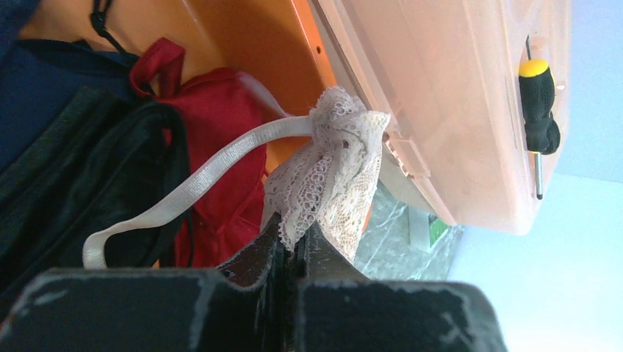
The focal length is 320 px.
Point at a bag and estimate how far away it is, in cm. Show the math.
Position in the image: (100, 166)
Endpoints: (31, 145), (100, 229)
Apparent size = sqrt((100 - 31)**2 + (229 - 145)**2) = 109 px
Real size ~ 5.2 cm
Depth = focal length * real size / apparent size = 320 * 5.2 / 109 = 15.3 cm
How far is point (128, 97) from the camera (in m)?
0.21
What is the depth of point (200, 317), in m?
0.03
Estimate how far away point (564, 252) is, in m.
0.75
